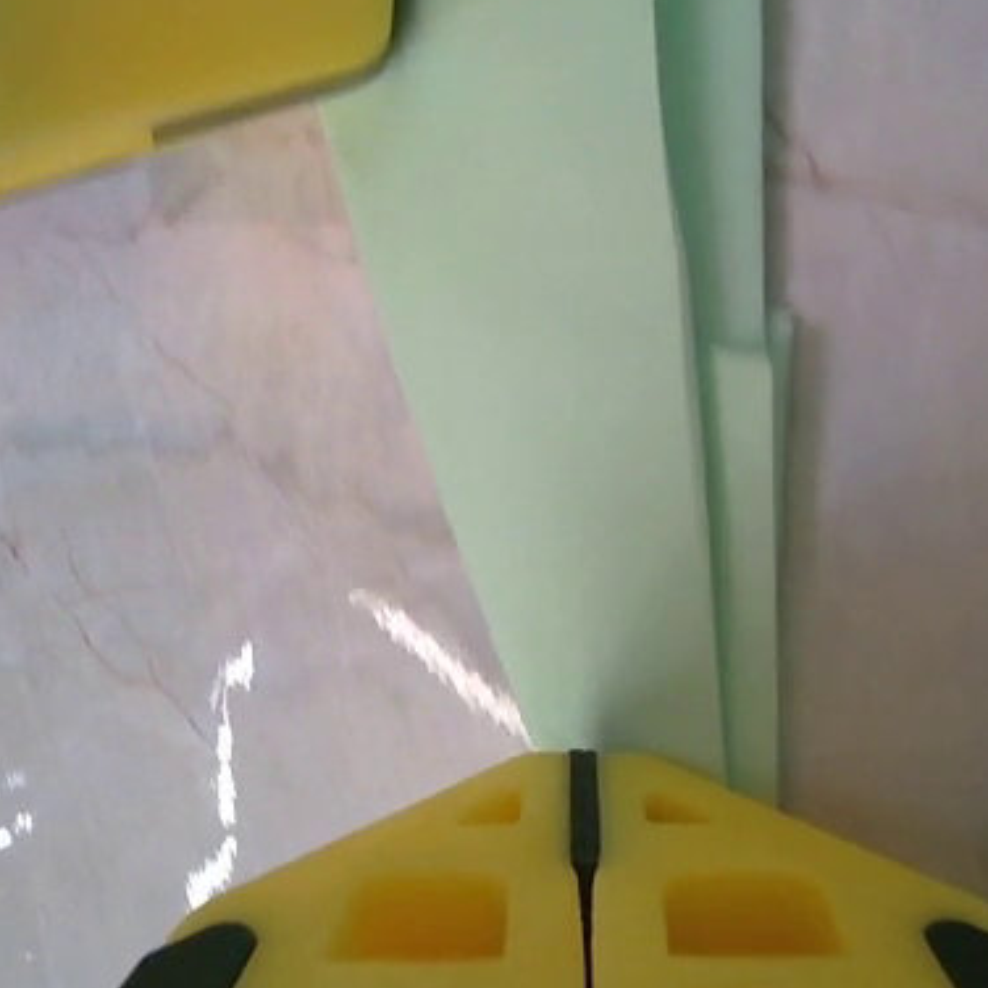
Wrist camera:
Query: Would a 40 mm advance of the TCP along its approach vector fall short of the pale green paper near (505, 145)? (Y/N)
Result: N.
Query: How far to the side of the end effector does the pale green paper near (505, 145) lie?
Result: Close to 7 mm to the left.
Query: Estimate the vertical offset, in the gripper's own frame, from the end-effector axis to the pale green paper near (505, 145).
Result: The gripper should go 56 mm up.
